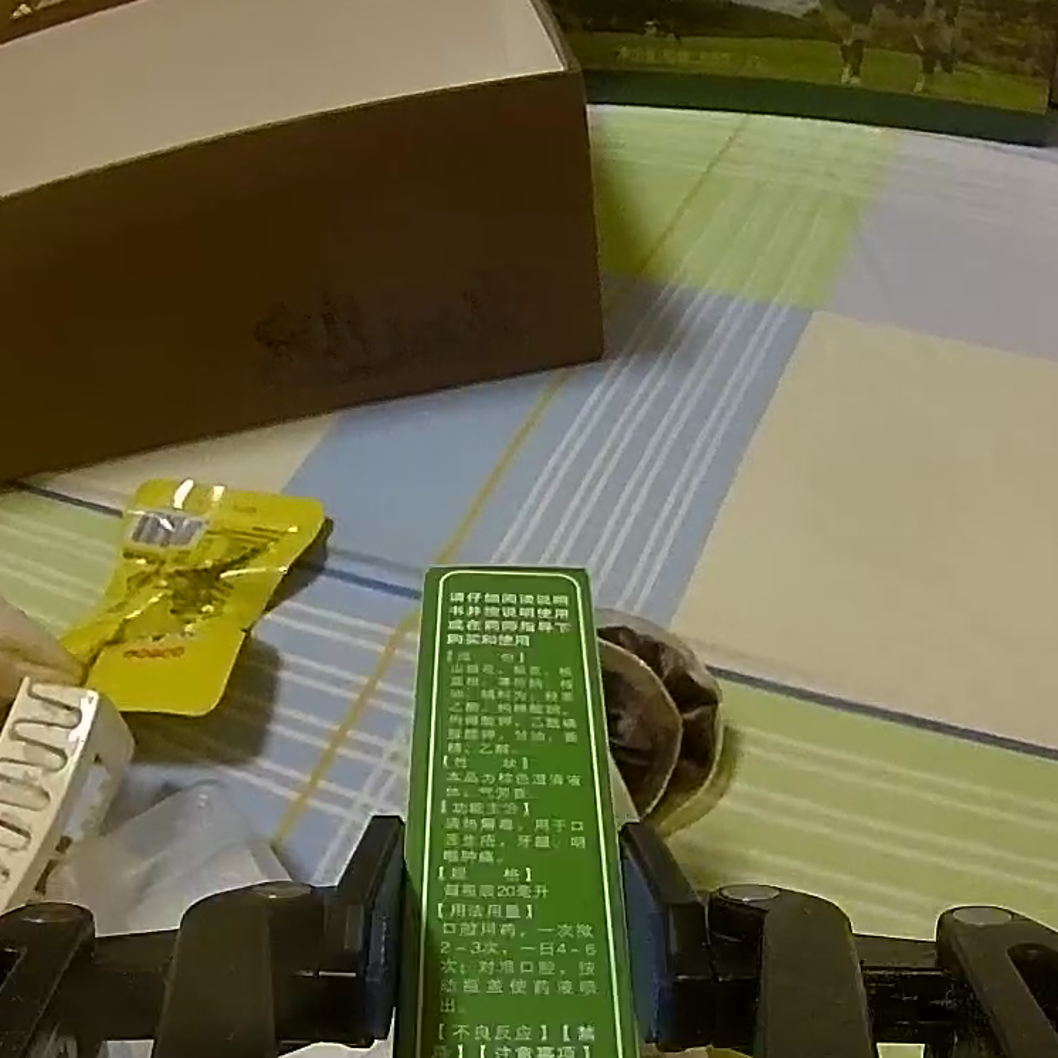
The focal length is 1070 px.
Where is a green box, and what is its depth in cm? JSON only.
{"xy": [518, 1041], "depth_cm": 10.9}
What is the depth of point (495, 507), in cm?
34.6
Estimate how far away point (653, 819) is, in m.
0.266
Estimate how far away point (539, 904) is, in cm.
12.2
